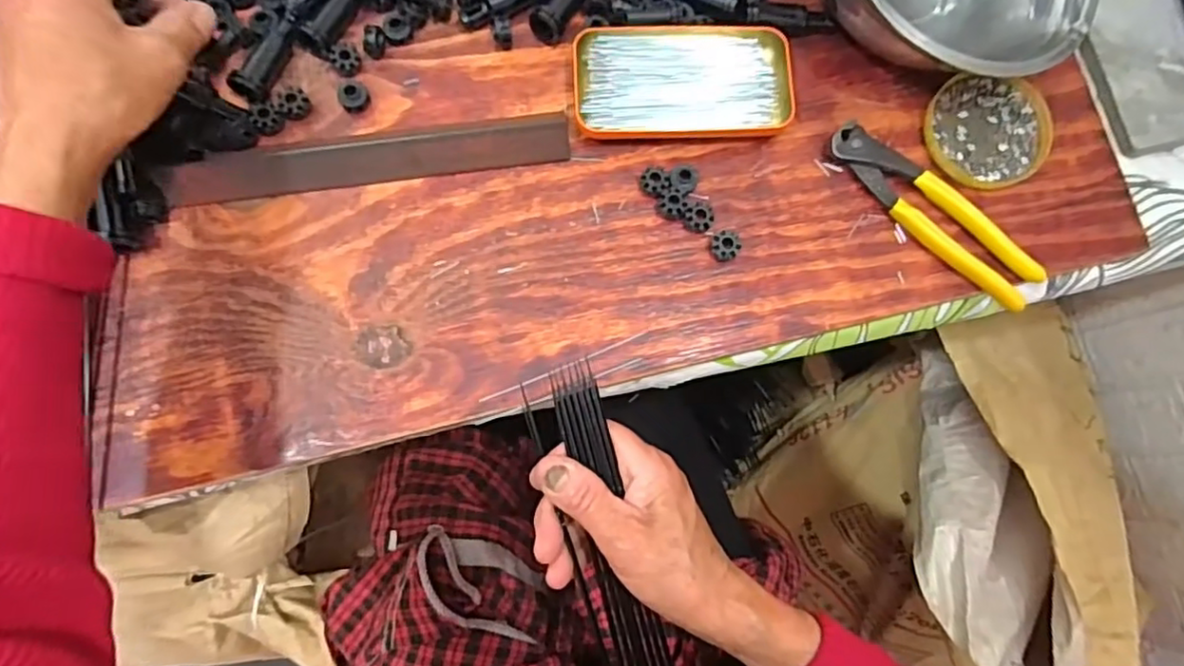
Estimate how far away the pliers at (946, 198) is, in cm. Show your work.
Edges: (833, 134), (1030, 300)
Actual size parallel to the image plane ≈ 17.0 cm
Apparent size = √((1030 - 833)² + (300 - 134)²) = 258 px
Focal length ≈ 640 px
Depth = focal length · actual size / apparent size = 640 · 17.0 / 258 = 42.2 cm
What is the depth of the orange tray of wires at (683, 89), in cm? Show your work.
Edges: (573, 82), (794, 82)
Actual size parallel to the image plane ≈ 14.7 cm
Apparent size = 794 - 573 = 221 px
Depth = focal length · actual size / apparent size = 640 · 14.7 / 221 = 42.6 cm
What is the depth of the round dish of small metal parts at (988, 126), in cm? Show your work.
Edges: (922, 133), (1053, 133)
Actual size parallel to the image plane ≈ 9.0 cm
Apparent size = 1053 - 922 = 131 px
Depth = focal length · actual size / apparent size = 640 · 9.0 / 131 = 44.0 cm
